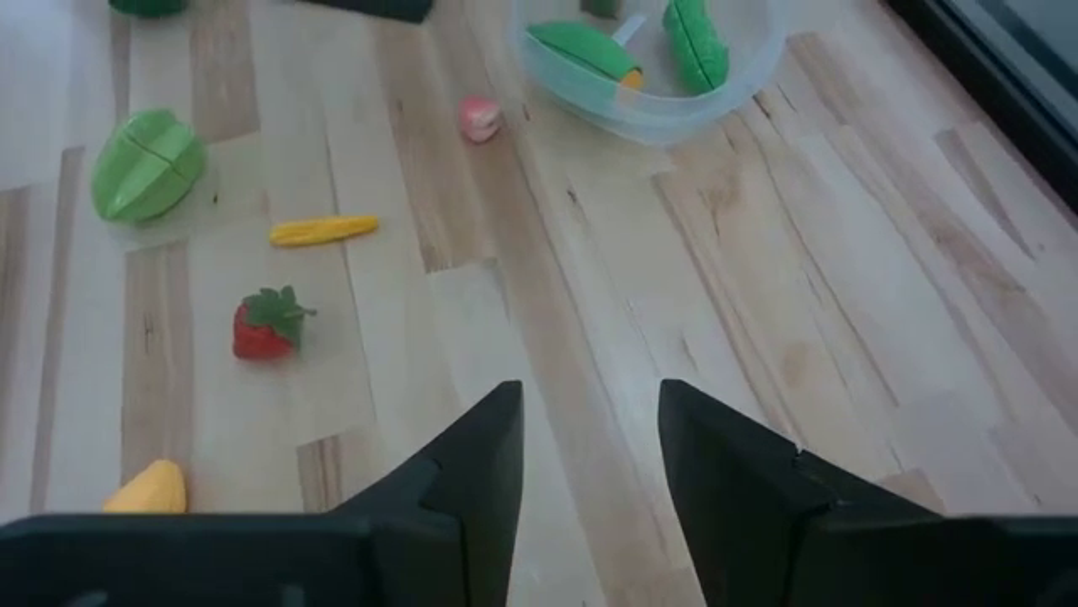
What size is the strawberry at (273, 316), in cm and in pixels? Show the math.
Physical size: about 3.7 cm
Opposite edges: (273, 290), (273, 358)
Apparent size = 358 - 290 = 68 px
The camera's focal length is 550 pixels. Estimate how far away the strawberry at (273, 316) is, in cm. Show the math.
Depth = focal length * physical size / apparent size = 550 * 3.7 / 68 = 29.9 cm
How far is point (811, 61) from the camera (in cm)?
40.6
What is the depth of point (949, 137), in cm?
37.4
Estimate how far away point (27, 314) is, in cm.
32.1
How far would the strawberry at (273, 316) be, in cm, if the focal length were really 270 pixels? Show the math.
Depth = focal length * physical size / apparent size = 270 * 3.7 / 68 = 14.7 cm
